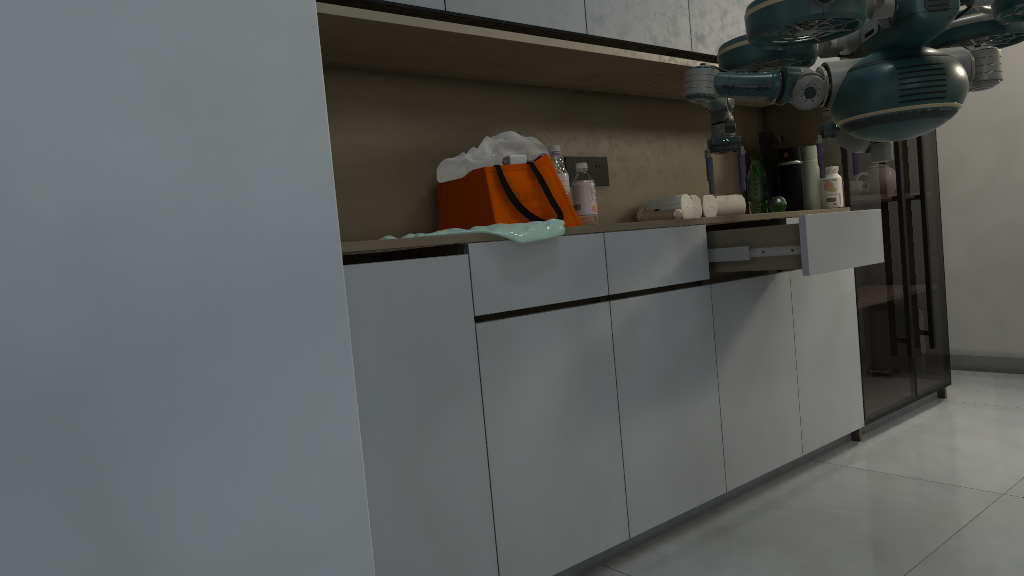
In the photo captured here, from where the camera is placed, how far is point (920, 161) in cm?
277.2

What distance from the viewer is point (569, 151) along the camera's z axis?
6.773 feet

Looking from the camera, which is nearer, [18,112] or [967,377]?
[18,112]

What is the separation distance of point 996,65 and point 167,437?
1841 millimetres

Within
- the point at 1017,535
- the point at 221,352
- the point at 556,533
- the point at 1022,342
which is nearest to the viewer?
the point at 221,352

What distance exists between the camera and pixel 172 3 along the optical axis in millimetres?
862

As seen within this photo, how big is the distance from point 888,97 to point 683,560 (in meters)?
1.16

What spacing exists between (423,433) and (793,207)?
1663 mm

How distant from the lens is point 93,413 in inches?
31.58

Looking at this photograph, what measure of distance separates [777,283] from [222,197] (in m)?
1.73

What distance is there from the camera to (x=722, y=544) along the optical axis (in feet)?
5.92

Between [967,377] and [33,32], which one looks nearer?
[33,32]

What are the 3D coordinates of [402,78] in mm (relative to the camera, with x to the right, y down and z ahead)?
(-261, -499, 1722)

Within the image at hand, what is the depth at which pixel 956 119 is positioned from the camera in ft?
11.24

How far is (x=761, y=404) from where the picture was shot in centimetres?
211.3

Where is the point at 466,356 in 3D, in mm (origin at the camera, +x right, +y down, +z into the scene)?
(-91, 137, 1452)

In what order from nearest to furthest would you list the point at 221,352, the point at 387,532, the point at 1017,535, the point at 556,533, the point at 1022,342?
the point at 221,352, the point at 387,532, the point at 556,533, the point at 1017,535, the point at 1022,342

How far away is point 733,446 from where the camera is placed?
2.02 meters

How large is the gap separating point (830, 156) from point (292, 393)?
7.137ft

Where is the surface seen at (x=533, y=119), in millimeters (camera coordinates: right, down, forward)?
(59, -461, 1981)

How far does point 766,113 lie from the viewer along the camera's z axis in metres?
2.68

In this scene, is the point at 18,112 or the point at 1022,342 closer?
the point at 18,112

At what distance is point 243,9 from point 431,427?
80.8 centimetres
